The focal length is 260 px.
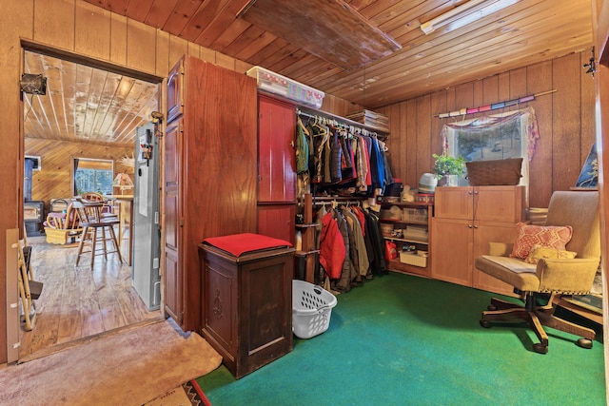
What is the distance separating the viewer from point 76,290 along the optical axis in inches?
115

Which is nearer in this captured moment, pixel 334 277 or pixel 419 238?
pixel 334 277

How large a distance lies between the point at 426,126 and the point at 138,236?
387 cm

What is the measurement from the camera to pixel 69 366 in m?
1.62

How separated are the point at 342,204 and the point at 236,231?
1704mm

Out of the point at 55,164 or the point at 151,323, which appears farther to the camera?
the point at 55,164

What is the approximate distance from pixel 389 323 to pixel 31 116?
255 inches

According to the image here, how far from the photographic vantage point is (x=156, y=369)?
1.59m

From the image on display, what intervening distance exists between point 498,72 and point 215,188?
137 inches

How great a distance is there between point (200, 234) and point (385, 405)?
154cm

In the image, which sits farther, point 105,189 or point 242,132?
point 105,189

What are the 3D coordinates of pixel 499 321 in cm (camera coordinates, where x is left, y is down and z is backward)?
(-159, 97, -216)

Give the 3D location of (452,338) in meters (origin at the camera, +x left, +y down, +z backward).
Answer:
(-1.10, 1.00, -1.96)

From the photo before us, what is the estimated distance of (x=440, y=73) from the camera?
10.2 feet

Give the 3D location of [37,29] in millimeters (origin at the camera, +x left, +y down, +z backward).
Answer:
(1724, -1119, -1707)

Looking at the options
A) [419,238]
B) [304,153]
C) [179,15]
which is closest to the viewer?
[179,15]

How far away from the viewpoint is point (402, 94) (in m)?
3.74

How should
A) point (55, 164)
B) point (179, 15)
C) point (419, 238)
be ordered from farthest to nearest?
point (55, 164)
point (419, 238)
point (179, 15)

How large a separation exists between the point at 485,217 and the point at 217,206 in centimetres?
284

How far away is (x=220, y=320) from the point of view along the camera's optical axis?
172 centimetres

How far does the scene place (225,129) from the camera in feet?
6.72

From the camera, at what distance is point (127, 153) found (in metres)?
7.70

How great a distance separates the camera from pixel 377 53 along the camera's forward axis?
2559 mm
